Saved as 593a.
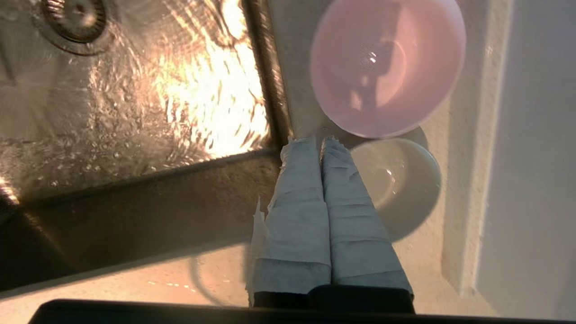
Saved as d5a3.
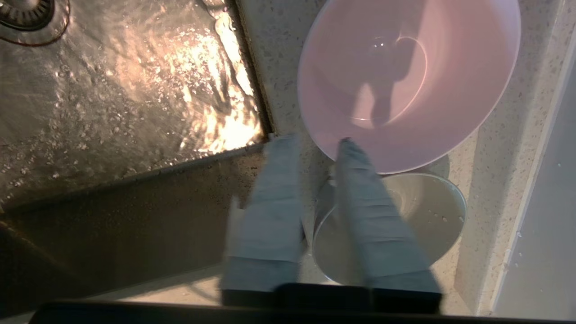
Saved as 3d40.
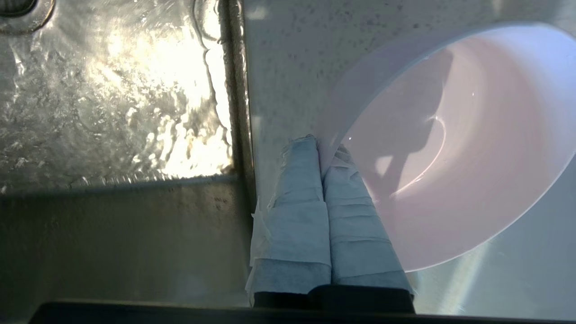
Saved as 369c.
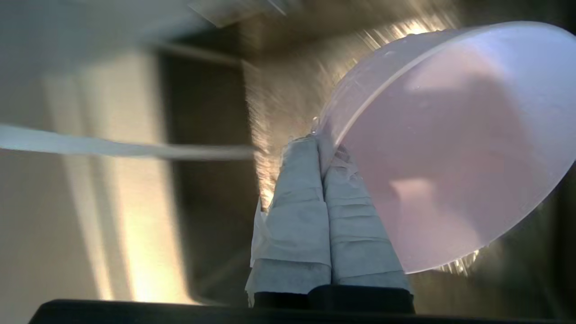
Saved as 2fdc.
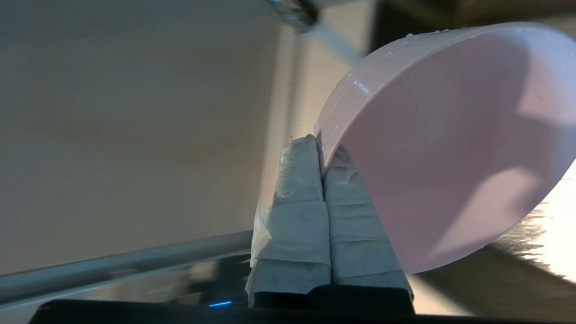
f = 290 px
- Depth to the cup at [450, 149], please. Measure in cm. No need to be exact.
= 19
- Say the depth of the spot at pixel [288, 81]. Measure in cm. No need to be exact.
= 60
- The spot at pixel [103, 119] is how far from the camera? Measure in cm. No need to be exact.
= 47
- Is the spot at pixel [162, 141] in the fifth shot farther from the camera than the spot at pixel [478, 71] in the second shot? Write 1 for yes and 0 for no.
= 1
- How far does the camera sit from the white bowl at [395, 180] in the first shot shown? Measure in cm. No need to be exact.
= 32
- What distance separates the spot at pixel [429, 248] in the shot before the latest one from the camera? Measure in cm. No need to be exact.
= 19
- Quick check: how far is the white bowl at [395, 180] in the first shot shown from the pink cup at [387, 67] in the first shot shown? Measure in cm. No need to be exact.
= 12
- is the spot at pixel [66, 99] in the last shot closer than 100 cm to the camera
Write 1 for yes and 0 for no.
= 1
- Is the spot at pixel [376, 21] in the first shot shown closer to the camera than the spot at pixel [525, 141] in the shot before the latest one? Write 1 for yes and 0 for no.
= 0
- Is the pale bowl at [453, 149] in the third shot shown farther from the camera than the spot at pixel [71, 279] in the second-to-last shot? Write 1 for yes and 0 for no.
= 0
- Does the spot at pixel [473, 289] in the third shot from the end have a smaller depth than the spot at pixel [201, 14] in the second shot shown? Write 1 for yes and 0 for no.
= 1
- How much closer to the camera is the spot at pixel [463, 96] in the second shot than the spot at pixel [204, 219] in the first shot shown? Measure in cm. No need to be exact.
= 21
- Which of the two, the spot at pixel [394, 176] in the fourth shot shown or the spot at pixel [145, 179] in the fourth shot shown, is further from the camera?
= spot at pixel [145, 179] in the fourth shot shown
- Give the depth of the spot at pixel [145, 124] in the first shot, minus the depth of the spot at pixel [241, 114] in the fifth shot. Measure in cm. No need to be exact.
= -11
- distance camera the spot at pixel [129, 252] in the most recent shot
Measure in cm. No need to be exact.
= 53
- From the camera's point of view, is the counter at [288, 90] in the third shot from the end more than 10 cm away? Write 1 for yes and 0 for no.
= 1
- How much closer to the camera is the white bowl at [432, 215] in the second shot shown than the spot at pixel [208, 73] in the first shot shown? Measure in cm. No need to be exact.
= 20
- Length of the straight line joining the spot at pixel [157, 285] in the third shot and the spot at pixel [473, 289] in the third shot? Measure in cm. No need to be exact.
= 31
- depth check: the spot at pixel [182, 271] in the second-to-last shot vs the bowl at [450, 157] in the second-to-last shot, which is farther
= spot at pixel [182, 271] in the second-to-last shot
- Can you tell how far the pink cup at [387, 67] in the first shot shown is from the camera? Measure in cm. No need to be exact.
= 27
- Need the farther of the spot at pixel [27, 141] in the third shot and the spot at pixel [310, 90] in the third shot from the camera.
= spot at pixel [27, 141] in the third shot
